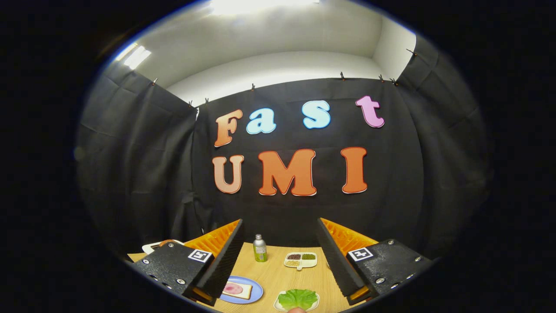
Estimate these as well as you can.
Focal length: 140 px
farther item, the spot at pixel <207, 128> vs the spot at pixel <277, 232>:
The spot at pixel <207, 128>.
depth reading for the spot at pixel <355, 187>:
0.781 m.
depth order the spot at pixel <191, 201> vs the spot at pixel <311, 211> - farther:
The spot at pixel <191, 201>.
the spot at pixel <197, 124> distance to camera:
1.337 m.
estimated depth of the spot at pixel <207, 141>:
1.221 m.
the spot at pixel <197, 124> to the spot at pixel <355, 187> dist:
1.633 m.
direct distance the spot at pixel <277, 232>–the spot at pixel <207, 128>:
1.253 m.
